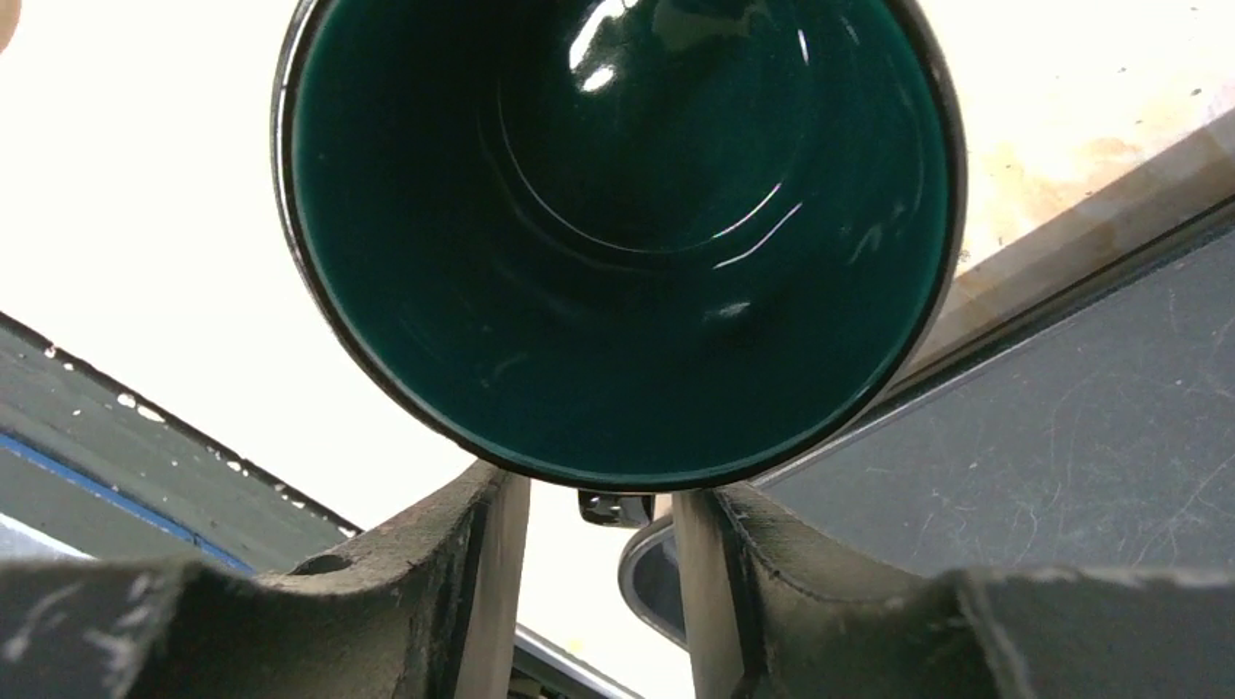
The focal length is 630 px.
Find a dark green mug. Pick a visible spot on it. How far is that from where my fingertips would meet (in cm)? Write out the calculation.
Where the fingertips would meet: at (601, 440), depth ≈ 14.9 cm
Dark green mug: at (624, 192), depth ≈ 15.0 cm
Ahead = object depth − fingertip depth = 15.0 − 14.9 = 0.1 cm
Right of the fingertips ≈ 0.5 cm
Down from the fingertips ≈ -5.9 cm
Distance = √(ahead² + right² + down²) = √(0.1² + 0.5² + (-5.9)²) = 5.9 cm
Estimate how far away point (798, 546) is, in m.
0.080
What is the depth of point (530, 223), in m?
0.146
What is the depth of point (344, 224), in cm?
10.1
